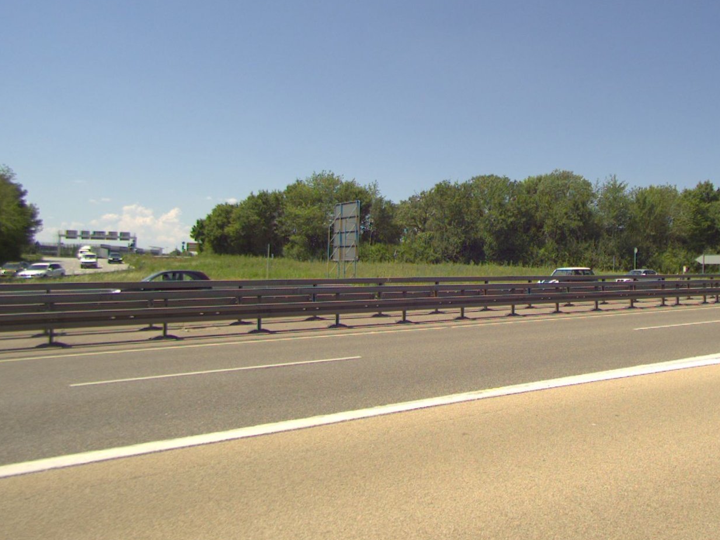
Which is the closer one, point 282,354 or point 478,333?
point 282,354

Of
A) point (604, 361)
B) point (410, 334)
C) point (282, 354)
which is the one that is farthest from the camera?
point (410, 334)

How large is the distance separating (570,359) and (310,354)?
13.0ft

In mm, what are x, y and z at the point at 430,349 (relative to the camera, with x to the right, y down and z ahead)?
(1155, 1236, 9227)

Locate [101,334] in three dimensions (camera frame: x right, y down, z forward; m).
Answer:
(-5.20, 1.24, 12.60)

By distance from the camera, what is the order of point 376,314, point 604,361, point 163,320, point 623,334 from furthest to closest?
point 376,314, point 163,320, point 623,334, point 604,361

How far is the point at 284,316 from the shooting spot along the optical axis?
49.9 ft

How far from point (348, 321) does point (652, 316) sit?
784 cm

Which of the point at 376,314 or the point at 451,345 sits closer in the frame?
the point at 451,345

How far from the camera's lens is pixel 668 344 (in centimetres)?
889

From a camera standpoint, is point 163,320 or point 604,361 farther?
point 163,320

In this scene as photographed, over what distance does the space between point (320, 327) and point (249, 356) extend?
4.62 metres

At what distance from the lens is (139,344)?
1140 cm

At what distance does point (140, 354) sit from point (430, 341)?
4.76 m

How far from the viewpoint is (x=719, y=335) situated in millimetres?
9843

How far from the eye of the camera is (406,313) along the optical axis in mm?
15763

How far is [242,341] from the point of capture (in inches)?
441

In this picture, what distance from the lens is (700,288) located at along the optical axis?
73.5 feet

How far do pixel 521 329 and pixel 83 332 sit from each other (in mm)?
9026

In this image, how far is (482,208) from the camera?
76786mm

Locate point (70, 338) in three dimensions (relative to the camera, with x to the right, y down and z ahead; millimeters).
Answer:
(-5539, 1276, 12082)

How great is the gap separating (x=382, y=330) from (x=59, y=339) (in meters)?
6.24

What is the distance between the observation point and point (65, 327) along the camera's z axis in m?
13.5
